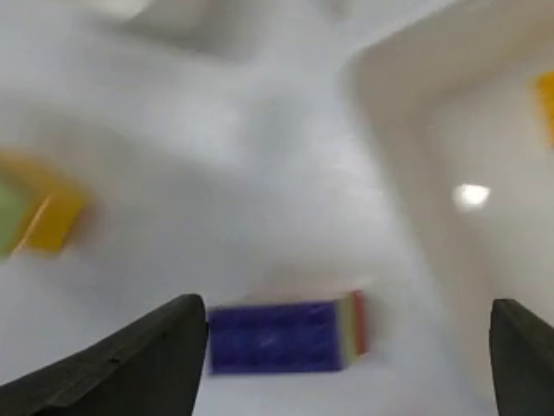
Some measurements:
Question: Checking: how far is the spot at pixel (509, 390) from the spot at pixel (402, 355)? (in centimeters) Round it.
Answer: 20

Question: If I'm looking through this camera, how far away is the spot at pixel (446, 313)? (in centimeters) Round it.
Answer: 31

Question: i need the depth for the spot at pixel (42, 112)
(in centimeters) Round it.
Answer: 39

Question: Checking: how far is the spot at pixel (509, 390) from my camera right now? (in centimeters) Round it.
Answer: 12

